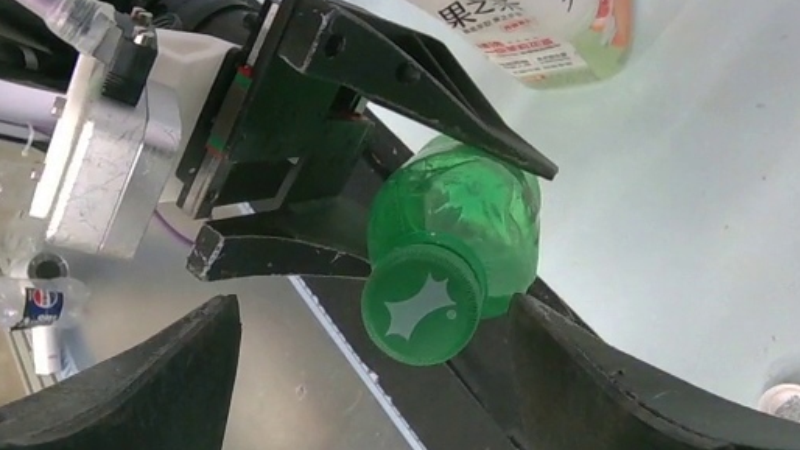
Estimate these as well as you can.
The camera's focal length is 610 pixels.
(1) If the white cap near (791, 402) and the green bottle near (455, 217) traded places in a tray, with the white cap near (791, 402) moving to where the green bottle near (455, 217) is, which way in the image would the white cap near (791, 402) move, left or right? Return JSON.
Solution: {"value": "left"}
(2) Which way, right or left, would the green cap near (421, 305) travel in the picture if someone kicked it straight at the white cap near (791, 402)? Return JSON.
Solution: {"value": "right"}
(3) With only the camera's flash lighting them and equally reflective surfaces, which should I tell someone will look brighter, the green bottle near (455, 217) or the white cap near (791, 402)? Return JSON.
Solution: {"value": "the green bottle"}
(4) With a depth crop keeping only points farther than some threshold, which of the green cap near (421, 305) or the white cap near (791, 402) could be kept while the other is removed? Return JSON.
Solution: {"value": "the white cap"}
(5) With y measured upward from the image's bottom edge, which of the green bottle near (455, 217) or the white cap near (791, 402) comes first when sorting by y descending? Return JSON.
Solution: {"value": "the green bottle"}
